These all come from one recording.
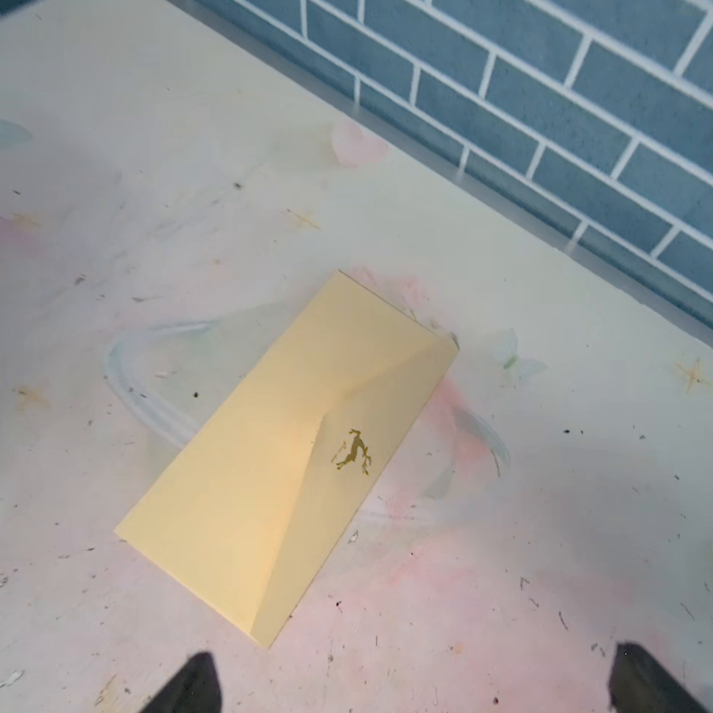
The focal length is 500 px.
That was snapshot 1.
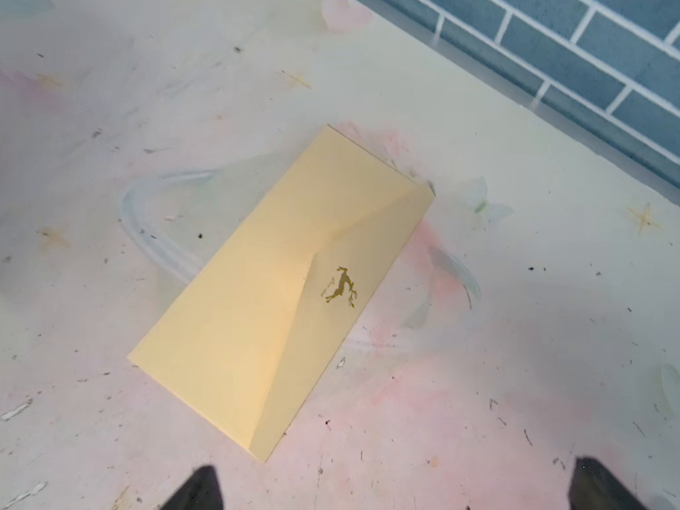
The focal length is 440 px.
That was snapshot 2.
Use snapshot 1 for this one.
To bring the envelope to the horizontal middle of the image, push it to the right.
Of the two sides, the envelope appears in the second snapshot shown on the left.
